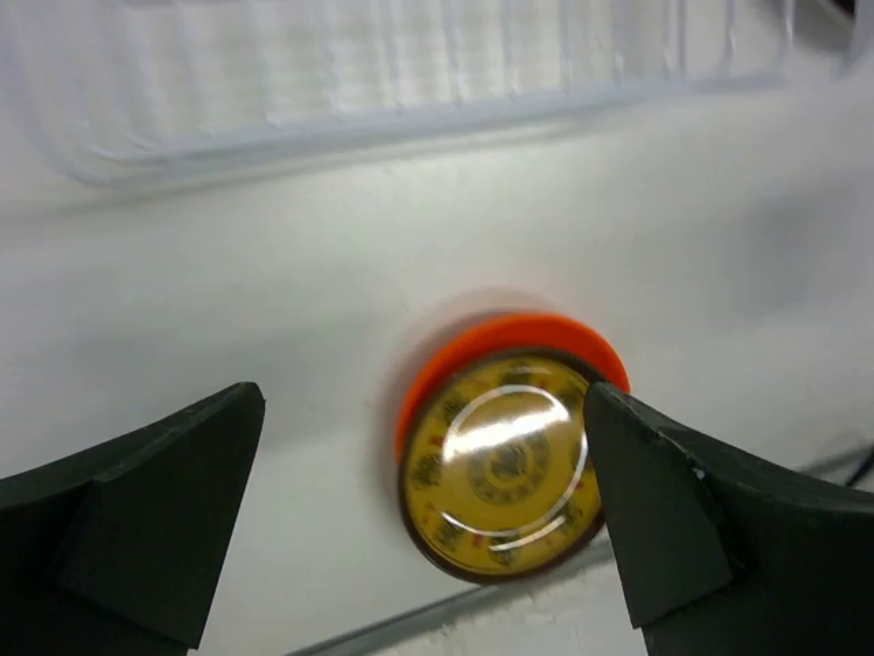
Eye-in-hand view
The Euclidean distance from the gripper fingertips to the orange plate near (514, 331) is 166 millimeters.
